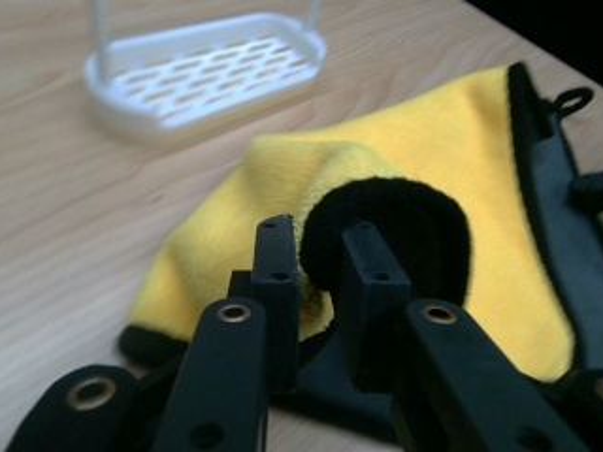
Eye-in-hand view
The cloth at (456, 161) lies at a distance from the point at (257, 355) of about 24.1 cm.
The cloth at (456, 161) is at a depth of 26.9 cm.
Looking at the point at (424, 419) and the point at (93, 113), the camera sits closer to the point at (424, 419).
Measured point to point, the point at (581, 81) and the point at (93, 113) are 47.4 cm apart.
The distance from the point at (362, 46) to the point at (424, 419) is 35.3 cm.
